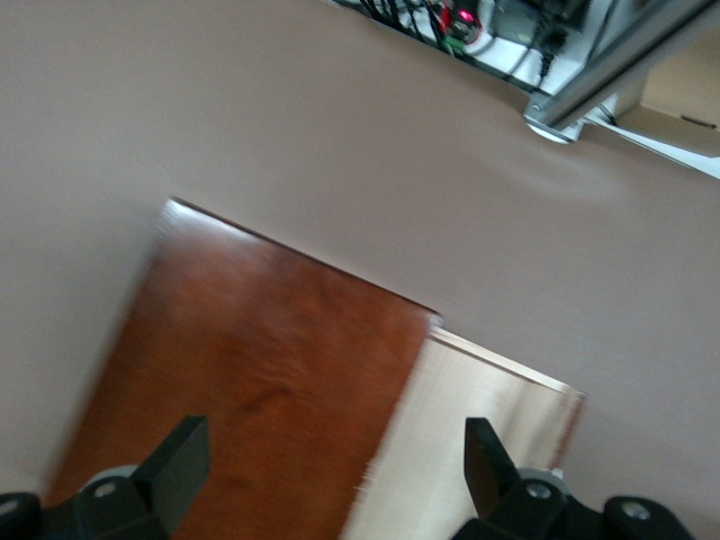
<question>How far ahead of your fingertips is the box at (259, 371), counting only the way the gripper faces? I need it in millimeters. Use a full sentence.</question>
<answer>The approach depth from the fingertips to the box at (259, 371) is about 212 mm.</answer>
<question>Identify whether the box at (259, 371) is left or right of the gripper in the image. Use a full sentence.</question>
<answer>Compared with the jaws, the box at (259, 371) is off to the left.</answer>
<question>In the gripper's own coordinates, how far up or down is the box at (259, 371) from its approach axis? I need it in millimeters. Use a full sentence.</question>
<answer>The up/down move of the end effector in its own frame that lines it up with the box at (259, 371) is 41 mm down.</answer>
